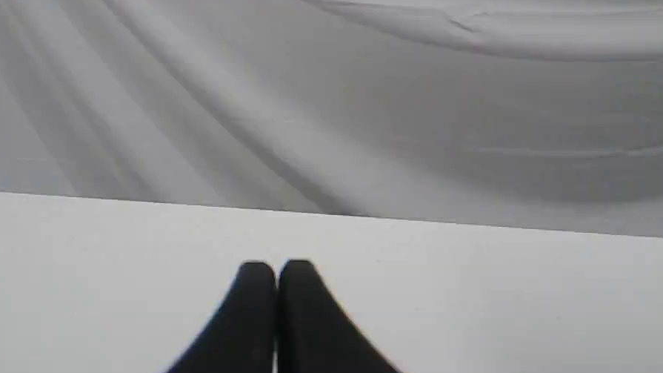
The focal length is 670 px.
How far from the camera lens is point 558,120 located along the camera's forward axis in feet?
3.750

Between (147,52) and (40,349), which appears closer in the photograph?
(40,349)

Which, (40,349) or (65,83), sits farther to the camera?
(65,83)

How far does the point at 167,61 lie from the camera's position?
1.078m

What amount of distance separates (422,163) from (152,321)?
2.428ft

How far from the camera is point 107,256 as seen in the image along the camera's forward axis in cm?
59.8

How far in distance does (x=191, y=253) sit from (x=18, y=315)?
15.9cm

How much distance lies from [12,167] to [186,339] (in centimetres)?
80.7

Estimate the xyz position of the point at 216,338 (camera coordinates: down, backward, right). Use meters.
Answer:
(0.020, -0.088, -0.015)

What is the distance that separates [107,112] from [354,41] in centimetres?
43.5

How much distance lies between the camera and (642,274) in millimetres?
630

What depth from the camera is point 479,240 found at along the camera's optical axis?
675mm

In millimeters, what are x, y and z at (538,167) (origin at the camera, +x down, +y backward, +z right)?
(-33, -1195, 354)

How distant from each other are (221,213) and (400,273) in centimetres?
20.3

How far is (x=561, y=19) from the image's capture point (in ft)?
3.445

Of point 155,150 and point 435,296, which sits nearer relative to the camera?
point 435,296

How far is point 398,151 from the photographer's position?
115.9 cm

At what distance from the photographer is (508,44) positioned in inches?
41.98

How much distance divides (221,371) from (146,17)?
105.3 centimetres

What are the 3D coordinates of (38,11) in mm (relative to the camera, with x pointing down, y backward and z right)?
(-285, -1044, -478)

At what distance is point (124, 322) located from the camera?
50.5 centimetres
